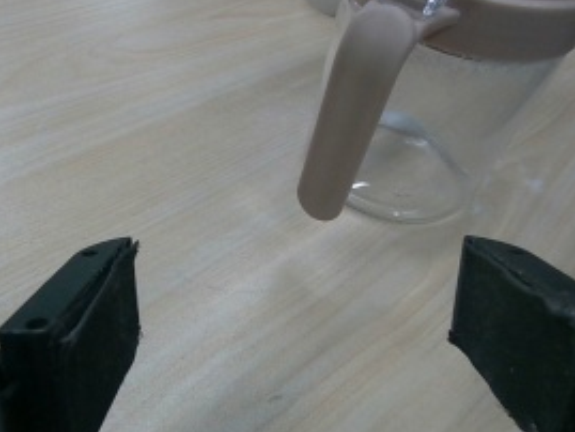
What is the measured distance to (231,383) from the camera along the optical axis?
14.1 cm

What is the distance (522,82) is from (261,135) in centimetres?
11.3

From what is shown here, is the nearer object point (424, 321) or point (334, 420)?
point (334, 420)

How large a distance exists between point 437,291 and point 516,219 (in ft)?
0.207

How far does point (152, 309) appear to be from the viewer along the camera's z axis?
0.504 ft

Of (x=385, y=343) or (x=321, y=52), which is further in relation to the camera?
(x=321, y=52)

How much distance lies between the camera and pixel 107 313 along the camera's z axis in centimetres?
7.8

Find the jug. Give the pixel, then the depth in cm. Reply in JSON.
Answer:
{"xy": [449, 112], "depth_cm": 16.0}

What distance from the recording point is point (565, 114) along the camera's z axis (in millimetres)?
281

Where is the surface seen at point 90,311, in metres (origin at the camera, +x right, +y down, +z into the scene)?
(-0.031, 0.015, 0.071)

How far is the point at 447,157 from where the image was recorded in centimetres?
17.6

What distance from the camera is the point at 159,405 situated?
0.433 ft

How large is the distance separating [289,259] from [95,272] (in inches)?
4.13

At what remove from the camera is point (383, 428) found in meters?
0.140

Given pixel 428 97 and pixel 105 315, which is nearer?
pixel 105 315

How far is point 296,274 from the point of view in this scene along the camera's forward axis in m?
0.173

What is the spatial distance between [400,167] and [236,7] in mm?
194

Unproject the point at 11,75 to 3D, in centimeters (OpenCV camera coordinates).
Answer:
(-13.8, -7.0, 22.5)
